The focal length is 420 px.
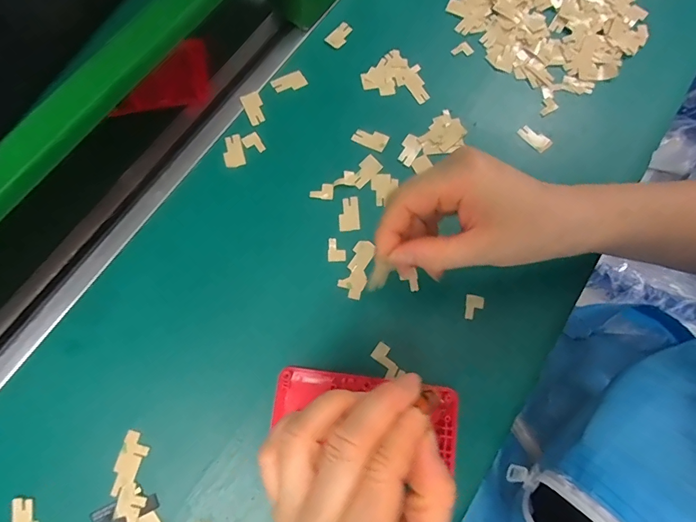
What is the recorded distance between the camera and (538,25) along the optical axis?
0.383 metres

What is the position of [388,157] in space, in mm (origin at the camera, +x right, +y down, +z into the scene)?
(33, -84, 345)

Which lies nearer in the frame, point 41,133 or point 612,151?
point 41,133

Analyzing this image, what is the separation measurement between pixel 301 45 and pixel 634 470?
373 millimetres

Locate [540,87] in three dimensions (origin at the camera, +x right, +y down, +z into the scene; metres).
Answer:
(0.167, -0.151, 0.368)

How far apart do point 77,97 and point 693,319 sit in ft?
2.003

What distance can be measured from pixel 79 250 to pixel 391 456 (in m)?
0.275

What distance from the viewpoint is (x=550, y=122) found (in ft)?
1.185

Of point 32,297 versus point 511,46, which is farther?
point 511,46

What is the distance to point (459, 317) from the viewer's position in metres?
0.322

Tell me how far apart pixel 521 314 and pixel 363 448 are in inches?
7.58

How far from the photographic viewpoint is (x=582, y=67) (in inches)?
14.61

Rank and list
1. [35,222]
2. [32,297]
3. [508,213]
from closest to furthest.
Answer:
1. [508,213]
2. [32,297]
3. [35,222]

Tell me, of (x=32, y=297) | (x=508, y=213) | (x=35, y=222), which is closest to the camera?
(x=508, y=213)

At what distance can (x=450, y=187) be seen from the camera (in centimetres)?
21.8

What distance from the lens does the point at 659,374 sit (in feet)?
0.788

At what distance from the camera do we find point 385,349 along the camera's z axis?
0.305 metres

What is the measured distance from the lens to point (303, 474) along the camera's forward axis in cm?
17.0

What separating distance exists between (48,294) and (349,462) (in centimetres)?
26.5

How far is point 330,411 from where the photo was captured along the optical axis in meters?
0.183

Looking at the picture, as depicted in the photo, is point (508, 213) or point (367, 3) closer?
point (508, 213)

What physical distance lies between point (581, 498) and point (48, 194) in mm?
430

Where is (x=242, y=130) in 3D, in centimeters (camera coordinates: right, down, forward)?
(-8.6, -10.6, 34.5)
